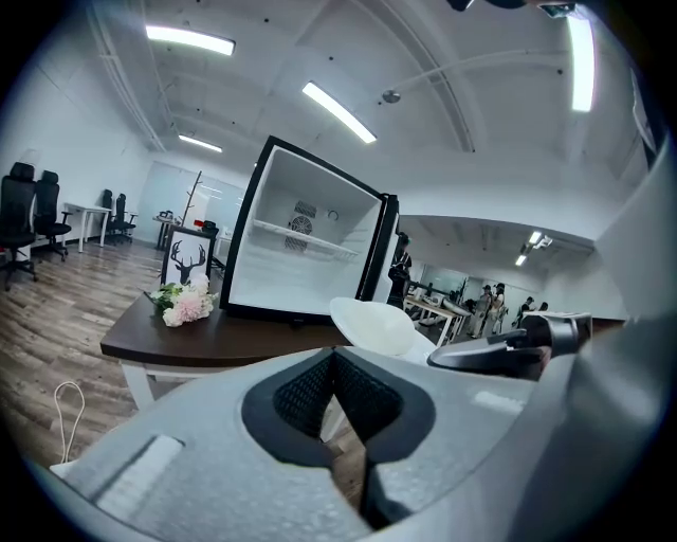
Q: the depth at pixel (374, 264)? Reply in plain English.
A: The camera is 52 cm from pixel (374, 264).
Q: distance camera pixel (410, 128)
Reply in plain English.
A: 205 cm or so.
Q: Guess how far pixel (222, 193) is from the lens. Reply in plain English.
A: It's 359 cm away.
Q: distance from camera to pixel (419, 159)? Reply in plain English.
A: About 254 cm from the camera.
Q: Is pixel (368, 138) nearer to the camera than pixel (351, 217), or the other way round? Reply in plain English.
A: It looks like pixel (351, 217) is nearer.
